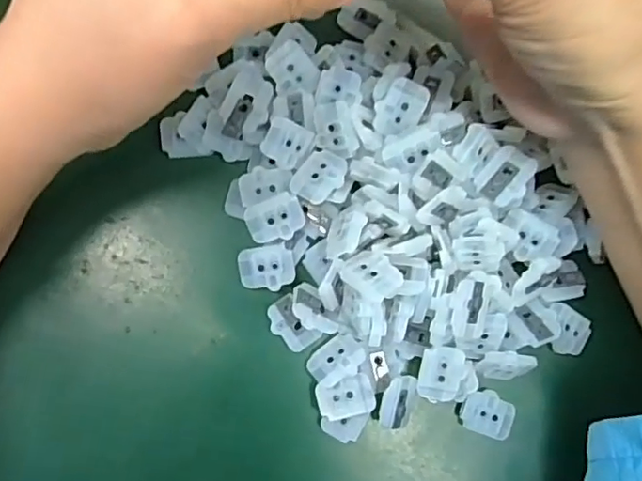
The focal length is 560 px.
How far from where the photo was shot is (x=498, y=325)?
0.222m

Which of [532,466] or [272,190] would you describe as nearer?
[272,190]

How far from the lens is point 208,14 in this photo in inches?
5.73

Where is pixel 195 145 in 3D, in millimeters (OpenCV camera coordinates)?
(-50, -37, 219)

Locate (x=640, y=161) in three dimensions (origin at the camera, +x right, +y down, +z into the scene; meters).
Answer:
(0.091, -0.023, 0.173)

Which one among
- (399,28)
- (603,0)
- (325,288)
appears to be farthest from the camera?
(399,28)

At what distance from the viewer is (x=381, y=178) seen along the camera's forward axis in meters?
0.211

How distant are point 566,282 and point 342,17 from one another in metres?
0.142

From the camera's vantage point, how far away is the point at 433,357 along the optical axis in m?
0.222

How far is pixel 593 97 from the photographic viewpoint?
0.161 meters

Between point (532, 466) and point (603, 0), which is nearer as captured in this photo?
point (603, 0)

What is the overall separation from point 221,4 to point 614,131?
11.7 centimetres

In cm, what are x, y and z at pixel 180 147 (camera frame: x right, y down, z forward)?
(-5.6, -3.7, 22.0)

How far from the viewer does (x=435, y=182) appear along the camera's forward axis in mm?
210

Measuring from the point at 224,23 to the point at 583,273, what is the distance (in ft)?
0.575

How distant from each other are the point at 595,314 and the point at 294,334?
0.122 meters

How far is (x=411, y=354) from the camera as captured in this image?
0.740 feet

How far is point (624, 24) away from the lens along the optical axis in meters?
0.146

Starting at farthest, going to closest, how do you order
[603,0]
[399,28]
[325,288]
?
[399,28] > [325,288] > [603,0]

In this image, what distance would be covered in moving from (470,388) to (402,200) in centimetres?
8.1

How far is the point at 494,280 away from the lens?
8.65 inches

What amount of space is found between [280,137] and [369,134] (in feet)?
0.110

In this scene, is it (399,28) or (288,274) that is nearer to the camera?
(288,274)
